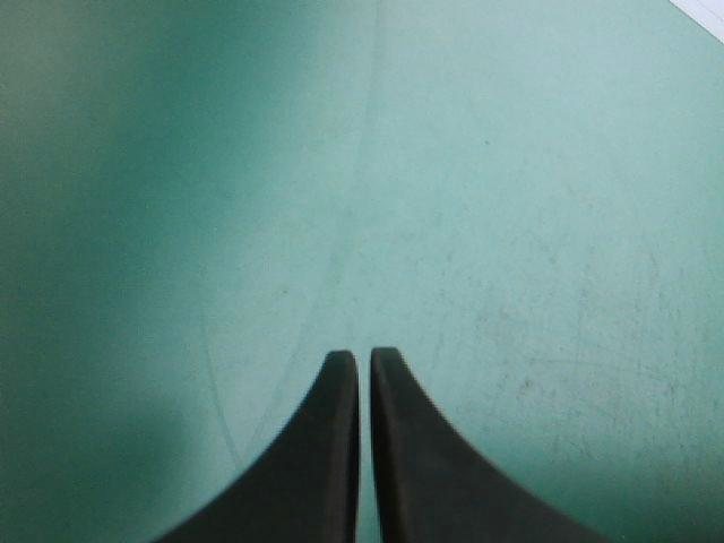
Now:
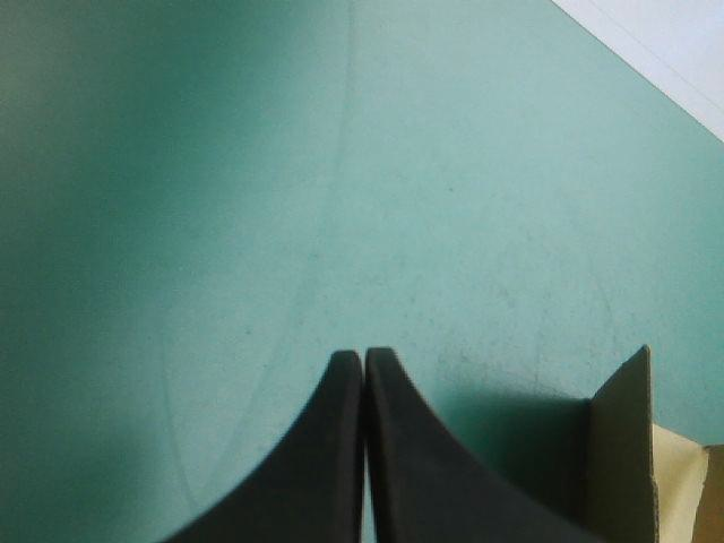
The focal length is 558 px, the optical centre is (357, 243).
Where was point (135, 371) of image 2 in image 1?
[175, 331]
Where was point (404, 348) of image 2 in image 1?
[442, 306]
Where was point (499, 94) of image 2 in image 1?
[536, 40]
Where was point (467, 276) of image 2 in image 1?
[506, 232]
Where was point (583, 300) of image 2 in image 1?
[627, 254]
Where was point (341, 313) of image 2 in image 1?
[377, 272]
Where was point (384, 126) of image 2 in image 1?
[415, 78]
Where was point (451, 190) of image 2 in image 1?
[488, 143]
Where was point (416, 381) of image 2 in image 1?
[456, 339]
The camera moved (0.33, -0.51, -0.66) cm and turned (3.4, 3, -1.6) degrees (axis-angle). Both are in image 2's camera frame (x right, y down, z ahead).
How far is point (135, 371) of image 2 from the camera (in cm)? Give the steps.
In image 1: (175, 331)
Lens distortion: small
With the camera's turn undone = (175, 331) rotated by (-3.4, -3, 1.6) degrees = (137, 362)
Parallax in y = 362 − 371 = -9 px, too small to triangulate
Estimated depth ≈ 23.7 cm
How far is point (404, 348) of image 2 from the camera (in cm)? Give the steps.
In image 1: (442, 306)
Lens distortion: small
With the camera's turn undone = (442, 306) rotated by (-3.4, -3, 1.6) degrees = (411, 341)
Parallax in x = 411 − 404 = 7 px, too small to triangulate
Estimated depth ≈ 30.7 cm
